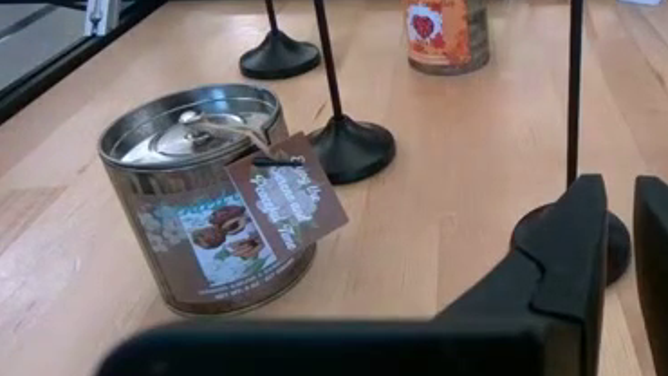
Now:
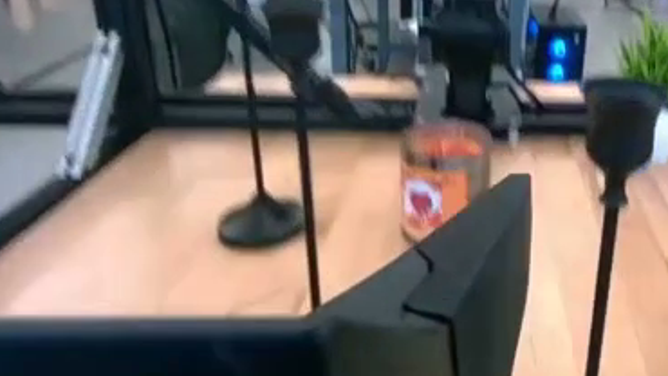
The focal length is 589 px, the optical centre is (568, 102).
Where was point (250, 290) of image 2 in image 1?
hidden
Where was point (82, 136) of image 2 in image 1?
out of view
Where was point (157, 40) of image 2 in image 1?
out of view
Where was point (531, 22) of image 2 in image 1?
out of view
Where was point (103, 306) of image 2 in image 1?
hidden
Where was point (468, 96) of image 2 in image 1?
out of view
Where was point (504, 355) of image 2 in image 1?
on the gripper
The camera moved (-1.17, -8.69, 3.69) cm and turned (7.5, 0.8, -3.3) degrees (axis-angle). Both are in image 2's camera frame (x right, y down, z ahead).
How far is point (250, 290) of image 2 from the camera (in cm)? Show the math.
Match in image 1: hidden, so can't triangulate
Estimated depth: about 42.4 cm
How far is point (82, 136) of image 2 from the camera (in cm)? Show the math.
Match in image 1: out of view, so can't triangulate
Estimated depth: about 55.8 cm
